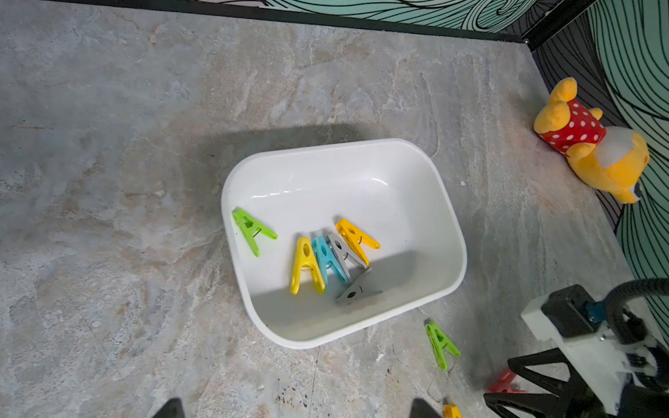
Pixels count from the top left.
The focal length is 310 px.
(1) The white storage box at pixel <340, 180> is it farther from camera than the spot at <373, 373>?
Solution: yes
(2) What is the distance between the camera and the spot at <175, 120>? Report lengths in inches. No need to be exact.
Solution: 13 inches, roughly.
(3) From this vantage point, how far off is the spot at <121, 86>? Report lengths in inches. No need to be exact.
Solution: I'd estimate 12 inches.
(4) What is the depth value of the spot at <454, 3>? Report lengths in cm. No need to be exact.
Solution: It's 60 centimeters away.
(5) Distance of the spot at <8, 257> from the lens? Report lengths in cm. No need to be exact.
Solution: Maybe 22 centimeters.
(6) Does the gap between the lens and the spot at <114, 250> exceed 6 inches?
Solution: yes
